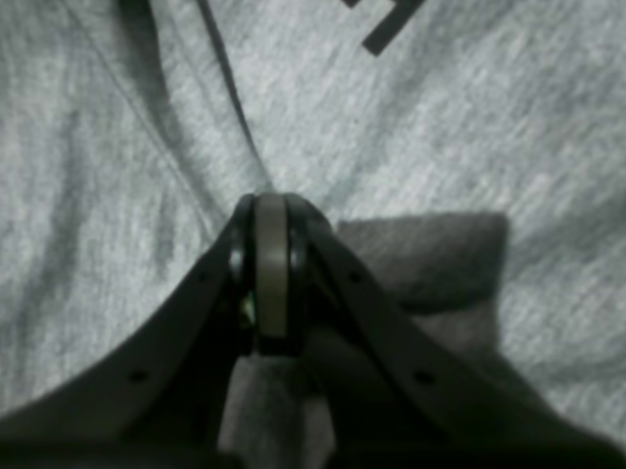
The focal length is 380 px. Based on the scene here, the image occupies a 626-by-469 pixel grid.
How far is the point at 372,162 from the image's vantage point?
110mm

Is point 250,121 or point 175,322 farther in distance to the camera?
point 250,121

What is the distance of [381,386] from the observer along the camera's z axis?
2.51 inches

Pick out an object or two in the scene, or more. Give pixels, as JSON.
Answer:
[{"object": "grey cloth", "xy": [1, 192]}, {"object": "black letter", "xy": [399, 20]}]

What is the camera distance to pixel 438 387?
0.06m

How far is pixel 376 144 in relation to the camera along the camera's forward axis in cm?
10.9

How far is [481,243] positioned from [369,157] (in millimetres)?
38

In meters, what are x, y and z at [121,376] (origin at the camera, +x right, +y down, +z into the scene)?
(-0.029, 0.021, 0.055)

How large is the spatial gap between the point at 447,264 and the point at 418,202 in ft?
0.06

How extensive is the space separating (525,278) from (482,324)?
0.02 m

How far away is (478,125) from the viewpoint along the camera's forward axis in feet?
0.34

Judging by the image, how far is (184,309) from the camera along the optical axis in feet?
0.23

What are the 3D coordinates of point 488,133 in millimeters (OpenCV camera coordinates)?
(45, -26, 104)

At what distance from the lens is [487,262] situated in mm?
108

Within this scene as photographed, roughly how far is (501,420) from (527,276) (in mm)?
65

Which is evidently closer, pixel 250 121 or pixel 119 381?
pixel 119 381

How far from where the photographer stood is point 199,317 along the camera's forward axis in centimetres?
6.9
